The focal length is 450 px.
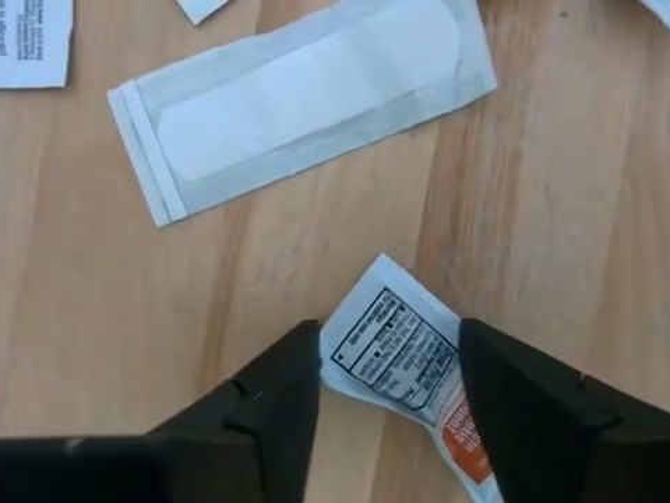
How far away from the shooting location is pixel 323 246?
102 mm

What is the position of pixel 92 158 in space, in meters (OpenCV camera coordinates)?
(-0.054, -0.021, 0.102)

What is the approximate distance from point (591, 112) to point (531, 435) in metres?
0.071

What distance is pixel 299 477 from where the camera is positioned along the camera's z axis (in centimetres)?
8.2

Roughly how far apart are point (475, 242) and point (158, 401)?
82 millimetres

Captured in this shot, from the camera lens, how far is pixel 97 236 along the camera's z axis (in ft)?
0.338

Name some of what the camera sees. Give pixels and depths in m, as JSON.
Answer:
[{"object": "table", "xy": [593, 210], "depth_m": 0.100}, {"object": "red-printed packet", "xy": [409, 366], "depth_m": 0.101}]

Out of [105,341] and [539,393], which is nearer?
[539,393]

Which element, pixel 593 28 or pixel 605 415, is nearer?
pixel 605 415

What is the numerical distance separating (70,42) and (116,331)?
6.5 centimetres

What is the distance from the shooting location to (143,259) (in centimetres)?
10.3

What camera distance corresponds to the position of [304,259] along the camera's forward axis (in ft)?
0.336

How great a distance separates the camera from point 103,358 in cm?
10.5

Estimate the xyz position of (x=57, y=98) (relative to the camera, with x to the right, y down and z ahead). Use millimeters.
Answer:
(-61, -34, 101)

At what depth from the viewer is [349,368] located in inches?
3.95

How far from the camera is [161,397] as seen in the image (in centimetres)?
10.6
